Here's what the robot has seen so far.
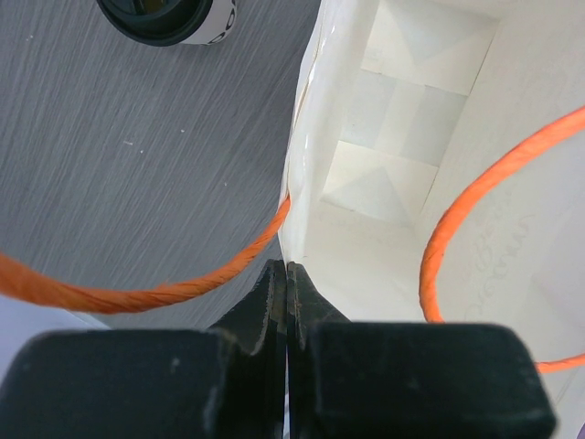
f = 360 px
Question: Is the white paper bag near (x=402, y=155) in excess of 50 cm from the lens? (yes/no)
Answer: No.

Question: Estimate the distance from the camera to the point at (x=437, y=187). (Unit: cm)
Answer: Approx. 35.2 cm.

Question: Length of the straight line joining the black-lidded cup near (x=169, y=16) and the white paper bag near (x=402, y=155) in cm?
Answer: Approx. 23.7 cm.

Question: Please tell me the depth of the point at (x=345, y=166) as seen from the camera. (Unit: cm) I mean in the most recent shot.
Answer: Approx. 36.7 cm.

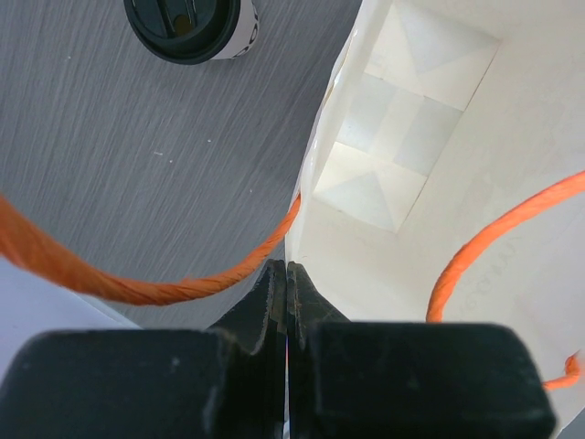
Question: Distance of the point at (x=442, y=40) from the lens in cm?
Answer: Approx. 32.6 cm.

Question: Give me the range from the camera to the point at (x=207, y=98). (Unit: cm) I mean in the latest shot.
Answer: Approx. 38.9 cm.

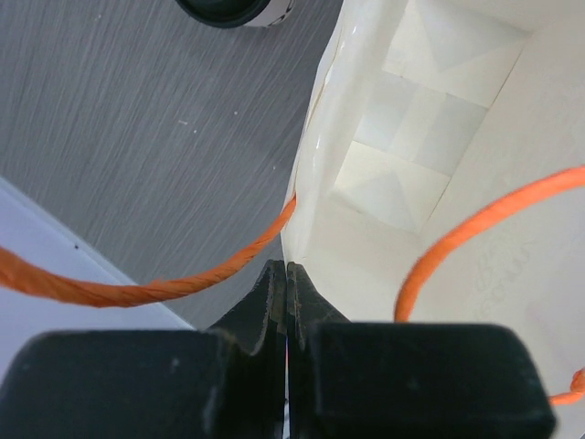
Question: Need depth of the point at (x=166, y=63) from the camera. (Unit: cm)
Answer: Approx. 39.3 cm.

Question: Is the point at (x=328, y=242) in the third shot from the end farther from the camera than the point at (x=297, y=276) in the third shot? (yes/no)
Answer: Yes.

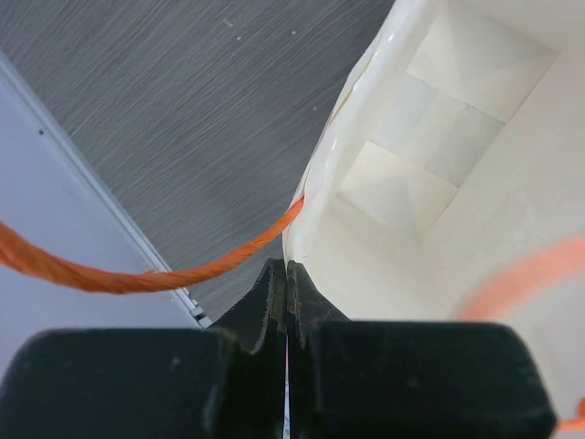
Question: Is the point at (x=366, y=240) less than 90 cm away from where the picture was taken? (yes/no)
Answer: Yes.

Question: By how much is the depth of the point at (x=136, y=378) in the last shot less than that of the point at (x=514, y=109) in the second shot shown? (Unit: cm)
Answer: 28.3 cm.

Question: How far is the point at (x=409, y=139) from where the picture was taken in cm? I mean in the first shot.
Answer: Approx. 35.2 cm.

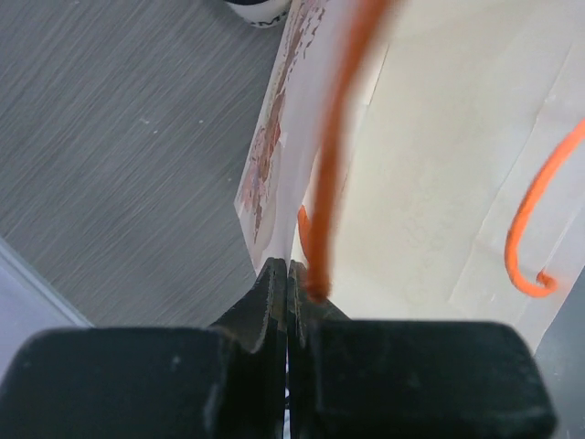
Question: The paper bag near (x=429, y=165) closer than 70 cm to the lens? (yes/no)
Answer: Yes.

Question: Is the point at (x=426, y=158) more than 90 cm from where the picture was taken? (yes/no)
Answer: No.

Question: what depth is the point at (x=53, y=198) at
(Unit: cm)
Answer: Approx. 43.8 cm.

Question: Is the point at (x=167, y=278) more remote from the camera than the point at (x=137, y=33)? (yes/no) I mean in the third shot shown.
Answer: Yes.

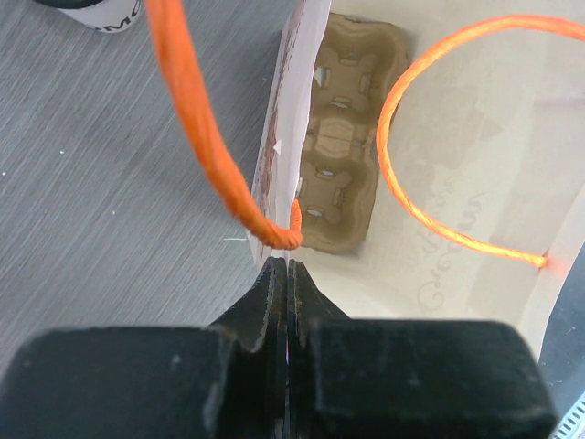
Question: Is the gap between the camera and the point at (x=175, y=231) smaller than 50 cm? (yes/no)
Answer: Yes.

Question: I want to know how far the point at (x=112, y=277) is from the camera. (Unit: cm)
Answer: Approx. 37.3 cm.

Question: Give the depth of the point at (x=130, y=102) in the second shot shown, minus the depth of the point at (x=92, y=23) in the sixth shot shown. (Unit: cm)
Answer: 11.9 cm.

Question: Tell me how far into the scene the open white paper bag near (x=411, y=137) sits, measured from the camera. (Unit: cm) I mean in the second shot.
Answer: Approx. 35.9 cm.

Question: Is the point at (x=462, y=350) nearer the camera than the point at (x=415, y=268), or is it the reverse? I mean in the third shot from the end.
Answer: The point at (x=462, y=350).

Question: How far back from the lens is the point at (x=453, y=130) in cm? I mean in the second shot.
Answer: Approx. 35.4 cm.

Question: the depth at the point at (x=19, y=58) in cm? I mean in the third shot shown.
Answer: Approx. 43.8 cm.

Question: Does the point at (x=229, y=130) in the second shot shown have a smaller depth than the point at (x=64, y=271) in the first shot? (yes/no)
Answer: Yes.

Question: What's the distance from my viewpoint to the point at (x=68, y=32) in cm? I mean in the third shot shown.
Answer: Approx. 41.0 cm.

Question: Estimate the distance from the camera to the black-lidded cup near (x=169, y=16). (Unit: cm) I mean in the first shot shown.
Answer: Approx. 23.8 cm.

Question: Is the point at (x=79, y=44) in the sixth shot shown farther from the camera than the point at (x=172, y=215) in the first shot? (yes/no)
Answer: No.

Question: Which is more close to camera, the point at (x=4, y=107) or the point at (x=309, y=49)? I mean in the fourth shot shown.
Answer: The point at (x=309, y=49).

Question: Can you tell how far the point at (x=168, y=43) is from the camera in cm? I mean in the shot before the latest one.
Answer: Approx. 39.6 cm.

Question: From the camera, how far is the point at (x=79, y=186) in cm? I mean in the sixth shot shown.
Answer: Approx. 35.0 cm.

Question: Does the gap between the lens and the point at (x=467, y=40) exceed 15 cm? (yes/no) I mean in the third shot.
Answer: Yes.

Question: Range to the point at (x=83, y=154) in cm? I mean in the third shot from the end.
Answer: Approx. 43.8 cm.

